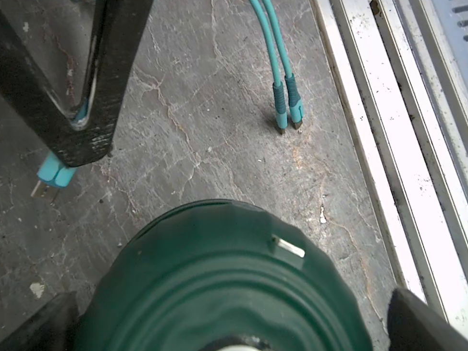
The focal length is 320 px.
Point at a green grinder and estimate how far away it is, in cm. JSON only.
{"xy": [222, 339], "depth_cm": 7.0}
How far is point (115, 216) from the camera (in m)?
0.18
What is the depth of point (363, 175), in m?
0.20
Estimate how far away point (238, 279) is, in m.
0.07
